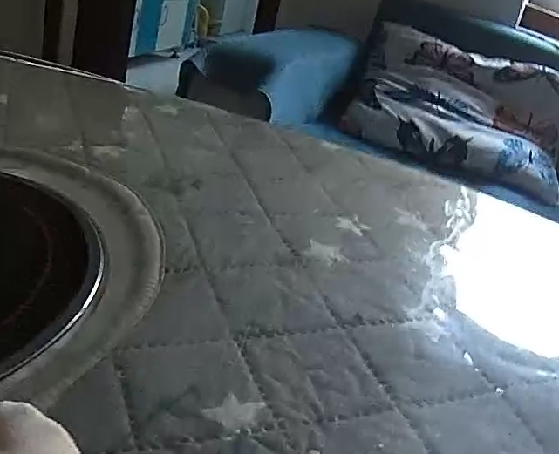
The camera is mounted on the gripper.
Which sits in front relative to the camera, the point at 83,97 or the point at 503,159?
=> the point at 83,97
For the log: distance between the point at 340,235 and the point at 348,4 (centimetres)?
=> approximately 180.7 centimetres
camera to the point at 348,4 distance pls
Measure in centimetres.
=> approximately 201.9 centimetres
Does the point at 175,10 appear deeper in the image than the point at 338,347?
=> yes
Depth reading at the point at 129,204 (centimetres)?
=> approximately 36.8 centimetres
